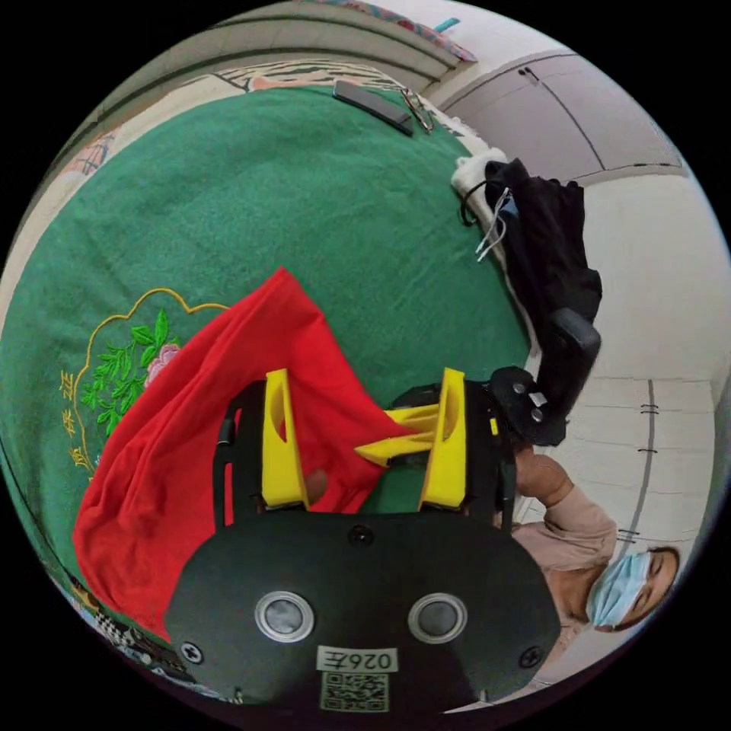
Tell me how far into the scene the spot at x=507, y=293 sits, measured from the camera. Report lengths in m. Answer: 0.356 m
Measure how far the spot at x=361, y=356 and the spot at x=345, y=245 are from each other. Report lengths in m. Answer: 0.112 m
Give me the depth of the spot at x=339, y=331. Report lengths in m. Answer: 0.189 m
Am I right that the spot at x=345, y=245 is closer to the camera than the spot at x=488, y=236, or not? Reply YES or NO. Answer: YES
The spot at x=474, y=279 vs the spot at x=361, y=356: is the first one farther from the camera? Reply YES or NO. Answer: YES
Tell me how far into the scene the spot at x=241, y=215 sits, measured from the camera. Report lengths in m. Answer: 0.140 m
